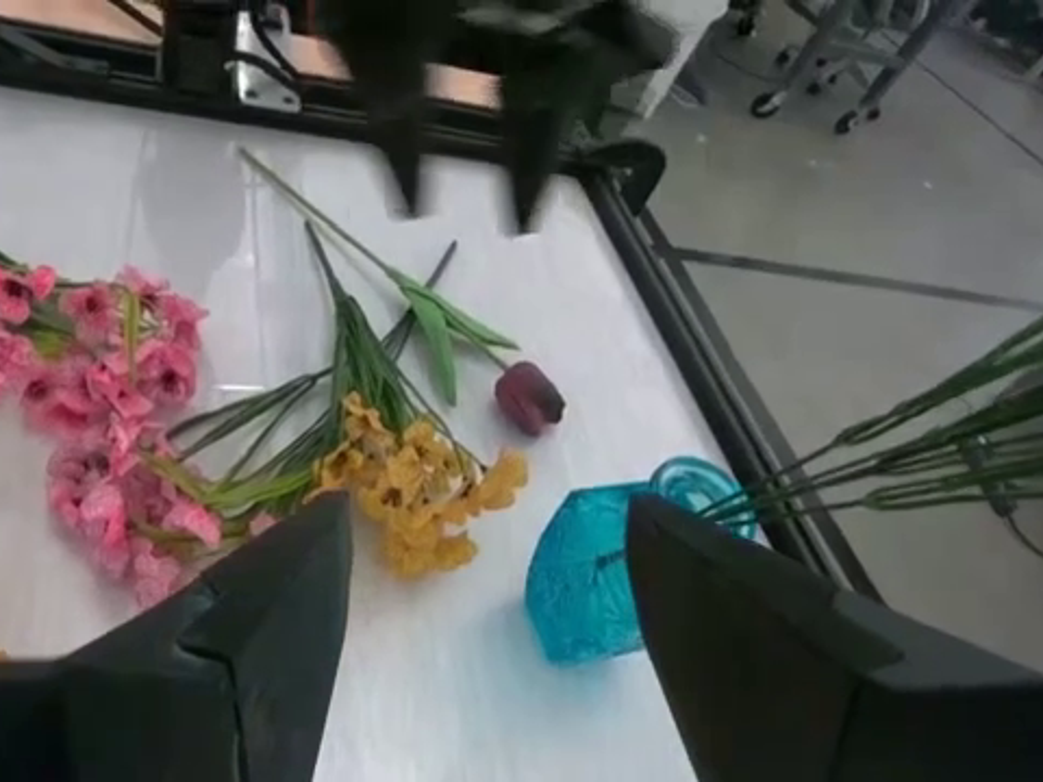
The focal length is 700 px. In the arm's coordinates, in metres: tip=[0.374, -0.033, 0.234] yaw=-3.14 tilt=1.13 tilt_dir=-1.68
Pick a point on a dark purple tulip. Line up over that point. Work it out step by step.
Dark purple tulip: at (529, 394)
Spot straight below the gripper: below the picture
Error right in the picture ≈ 0.107 m
Error up in the picture ≈ 0.239 m
Picture right, in the arm's axes = (cos(yaw), sin(yaw)) = (cos(-3.14), sin(-3.14)) = (-1.000, -0.002)
Picture up, in the arm's axes = (-sin(yaw), cos(yaw)) = (0.002, -1.000)
Move = error right * picture right + error up * picture up = 0.107 * (-1.000, -0.002) + 0.239 * (0.002, -1.000) = (-0.107, -0.239) m
Target = tip + move = (0.374, -0.033) + (-0.107, -0.239) = (0.267, -0.272) m
Length of the move = sqrt((-0.107)^2 + (-0.239)^2) = 0.262 m
Lined up before moving (within 0.02 m)? 0.262 >= 0.02, so no
